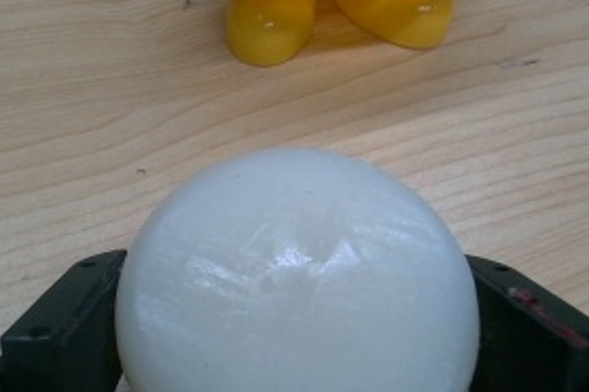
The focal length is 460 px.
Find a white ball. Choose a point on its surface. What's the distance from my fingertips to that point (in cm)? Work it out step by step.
Where the fingertips would meet: pixel (280, 285), depth ≈ 11.4 cm
White ball: pixel (299, 312), depth ≈ 7.4 cm
Forward = object depth − fingertip depth = 7.4 − 11.4 = -4.0 cm
Right of the fingertips ≈ 0.0 cm
Down from the fingertips ≈ 0.2 cm
Straight-line distance = √(forward² + right² + down²) = √((-4.0)² + 0.0² + 0.2²) = 4.0 cm
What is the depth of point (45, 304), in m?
0.075
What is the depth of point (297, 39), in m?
0.168
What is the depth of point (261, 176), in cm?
8.4
